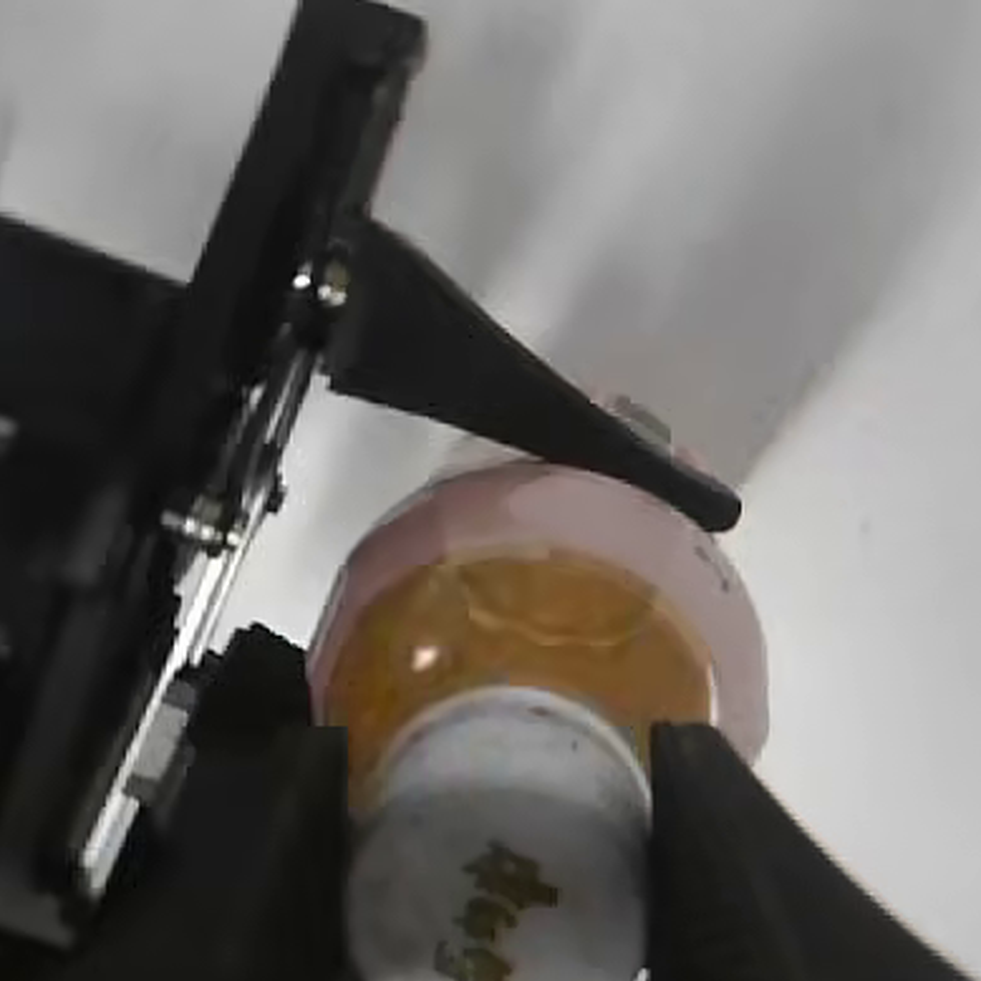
| range to the cap near (498, 911) from gripper tips | 1.7 centimetres |
